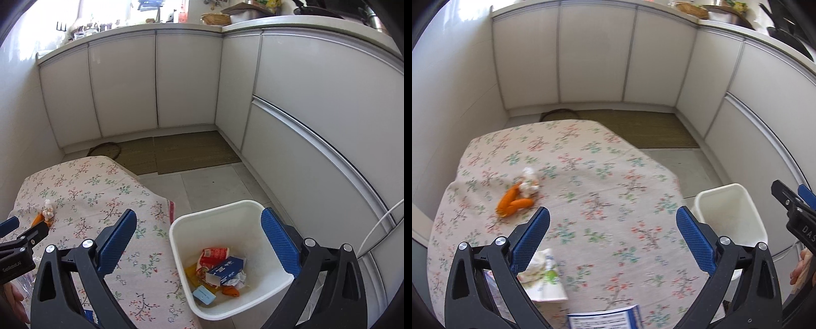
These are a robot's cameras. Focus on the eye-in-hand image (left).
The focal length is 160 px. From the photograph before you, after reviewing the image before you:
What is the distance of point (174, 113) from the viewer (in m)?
0.979

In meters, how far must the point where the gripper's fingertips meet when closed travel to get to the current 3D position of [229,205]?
0.234

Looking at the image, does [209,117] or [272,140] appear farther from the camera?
[209,117]

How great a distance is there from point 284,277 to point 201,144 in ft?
2.981

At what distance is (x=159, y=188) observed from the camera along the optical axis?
73.2 cm

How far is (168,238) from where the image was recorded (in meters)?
0.293

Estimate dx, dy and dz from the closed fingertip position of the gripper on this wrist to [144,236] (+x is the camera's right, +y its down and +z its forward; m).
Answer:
(-0.109, 0.100, 0.145)

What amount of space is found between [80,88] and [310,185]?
1229mm

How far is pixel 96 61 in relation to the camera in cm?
58.9

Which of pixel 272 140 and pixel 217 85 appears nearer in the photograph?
pixel 272 140

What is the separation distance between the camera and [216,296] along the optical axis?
0.361 meters

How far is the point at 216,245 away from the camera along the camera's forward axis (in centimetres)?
43.2

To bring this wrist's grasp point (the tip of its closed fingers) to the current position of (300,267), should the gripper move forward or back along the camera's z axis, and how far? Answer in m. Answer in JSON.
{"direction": "back", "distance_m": 0.076}

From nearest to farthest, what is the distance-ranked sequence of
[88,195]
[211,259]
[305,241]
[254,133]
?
[305,241] < [88,195] < [211,259] < [254,133]

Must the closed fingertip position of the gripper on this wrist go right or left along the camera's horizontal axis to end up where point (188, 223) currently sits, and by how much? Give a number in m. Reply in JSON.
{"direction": "left", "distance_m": 0.023}

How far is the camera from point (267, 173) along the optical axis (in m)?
0.634

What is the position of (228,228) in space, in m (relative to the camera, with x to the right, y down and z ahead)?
(0.077, 0.161, 0.380)

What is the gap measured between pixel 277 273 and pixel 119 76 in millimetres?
1101

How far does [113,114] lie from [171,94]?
394 millimetres

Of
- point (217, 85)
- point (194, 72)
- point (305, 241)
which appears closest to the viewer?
point (305, 241)

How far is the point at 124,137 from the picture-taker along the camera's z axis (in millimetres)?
993

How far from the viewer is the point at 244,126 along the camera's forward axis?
2.457 feet

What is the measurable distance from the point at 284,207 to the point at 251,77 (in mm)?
580

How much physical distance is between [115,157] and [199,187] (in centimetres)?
57.4

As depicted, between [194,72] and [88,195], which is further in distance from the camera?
[194,72]

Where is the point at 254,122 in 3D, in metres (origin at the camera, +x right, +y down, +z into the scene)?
(0.253, -0.206, 0.659)

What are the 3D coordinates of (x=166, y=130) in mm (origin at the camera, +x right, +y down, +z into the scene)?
(-231, -260, 1057)
